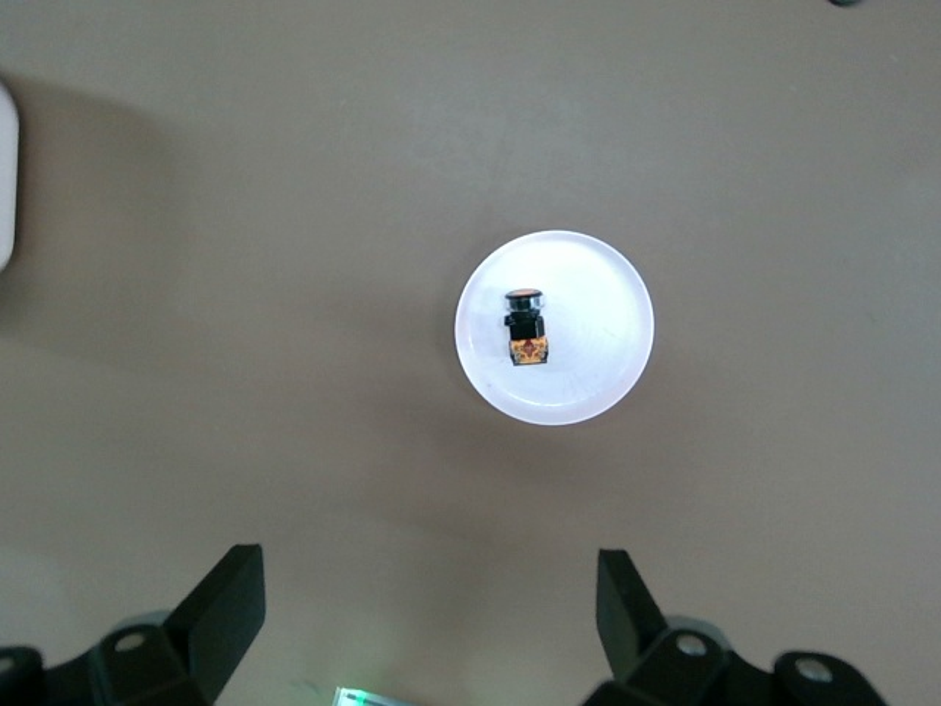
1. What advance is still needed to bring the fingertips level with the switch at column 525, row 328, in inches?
14.4 inches
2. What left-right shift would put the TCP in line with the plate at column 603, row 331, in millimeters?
138 millimeters right
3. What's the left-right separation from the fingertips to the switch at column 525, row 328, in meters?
0.061 meters right
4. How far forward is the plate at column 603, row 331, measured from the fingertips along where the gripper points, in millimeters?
386 millimeters
